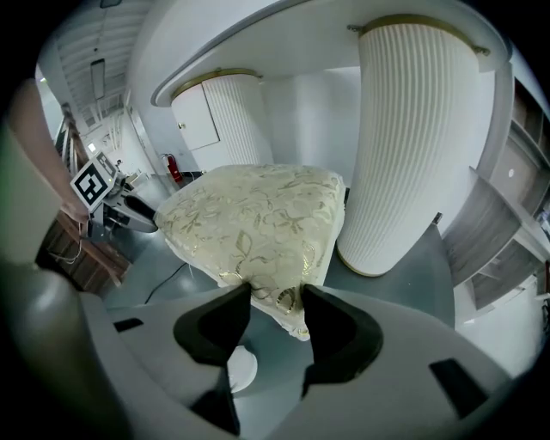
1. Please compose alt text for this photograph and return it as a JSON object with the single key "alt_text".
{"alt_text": "Fisheye view of dark gripper fingers near a cream floral-patterned cushion, with white fluted columns trimmed in gold behind it."}
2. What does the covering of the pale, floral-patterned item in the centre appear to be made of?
Patterned fabric
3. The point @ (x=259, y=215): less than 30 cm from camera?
yes
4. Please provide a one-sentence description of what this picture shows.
A wide-angle view over dark gripper fingers shows a pale cushion-like item with a floral pattern in front of a white piece of furniture with fluted, gold-trimmed columns, with part of a person's arm and another gripper-like device bearing a square marker at the left.
